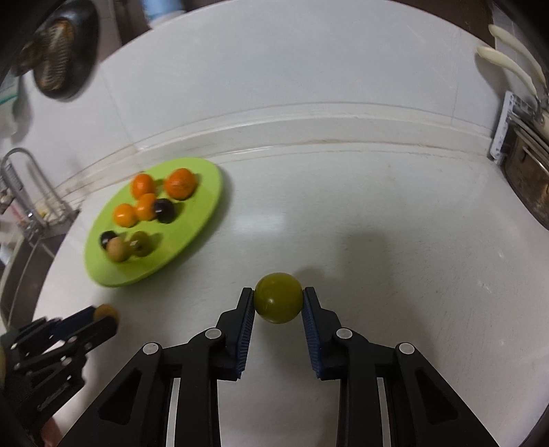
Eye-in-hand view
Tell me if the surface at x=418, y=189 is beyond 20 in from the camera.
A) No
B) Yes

A

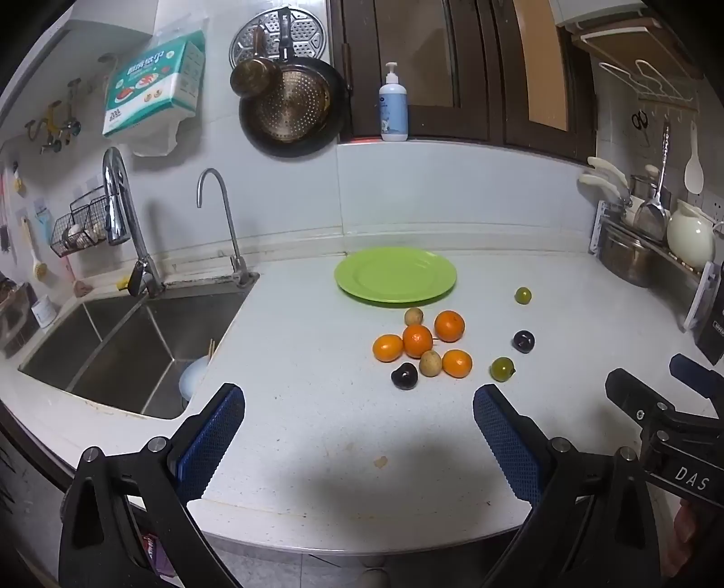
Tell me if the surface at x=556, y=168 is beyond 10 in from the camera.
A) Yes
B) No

A

